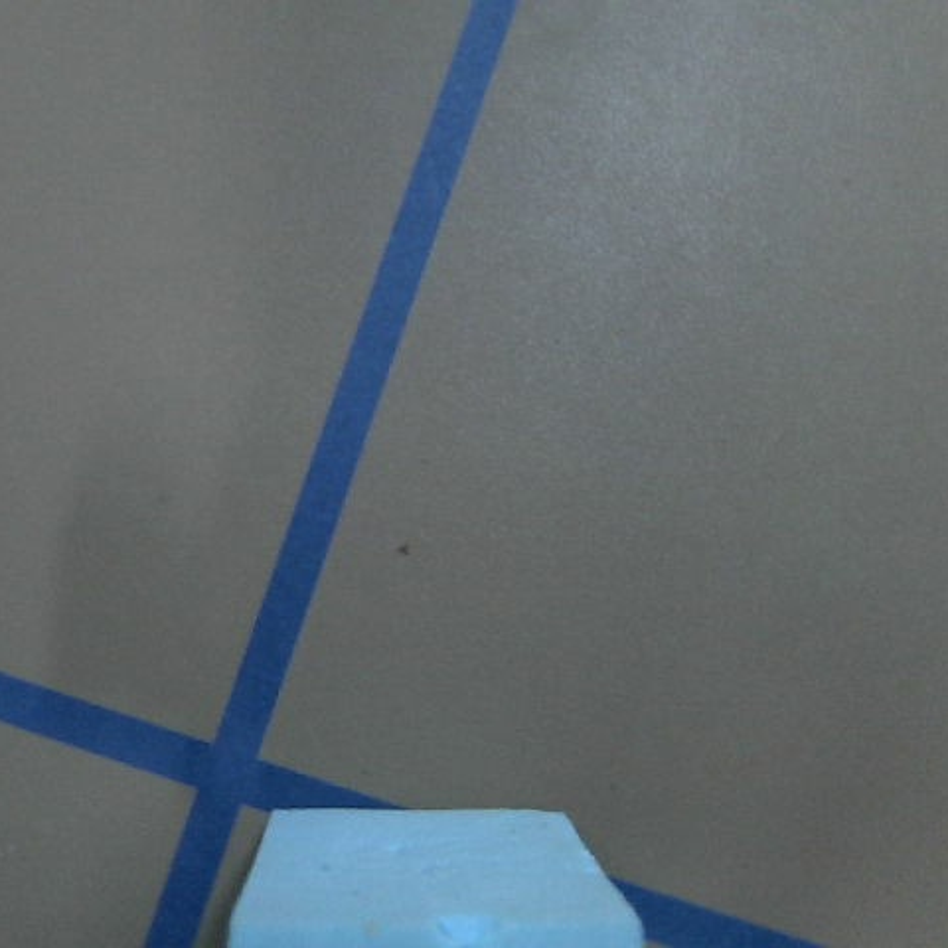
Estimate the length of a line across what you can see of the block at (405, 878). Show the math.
Real size ≈ 5.9 cm
Endpoints: (249, 878), (607, 878)
Size in the image = 607 - 249 = 358 px
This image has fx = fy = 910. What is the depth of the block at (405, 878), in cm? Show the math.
Depth = focal length * real size / size in the image = 910 * 5.9 / 358 = 15.0 cm
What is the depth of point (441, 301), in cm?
20.2
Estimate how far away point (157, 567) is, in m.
0.20
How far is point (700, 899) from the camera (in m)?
0.19
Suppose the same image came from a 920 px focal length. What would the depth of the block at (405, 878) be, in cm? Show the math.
Depth = focal length * real size / size in the image = 920 * 5.9 / 358 = 15.2 cm
